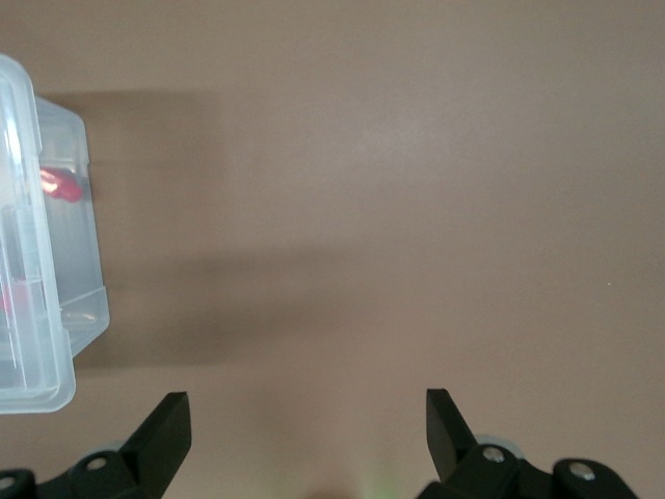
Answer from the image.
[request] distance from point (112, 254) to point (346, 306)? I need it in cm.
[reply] About 37.4 cm apart.
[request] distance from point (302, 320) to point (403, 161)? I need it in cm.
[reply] About 28.9 cm apart.
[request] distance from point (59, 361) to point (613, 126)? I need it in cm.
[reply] About 81.5 cm apart.
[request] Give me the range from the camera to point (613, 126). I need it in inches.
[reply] The camera is 23.0 in from point (613, 126).
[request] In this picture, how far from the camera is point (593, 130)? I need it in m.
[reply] 0.585 m from the camera.
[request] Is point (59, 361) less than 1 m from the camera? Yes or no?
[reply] Yes
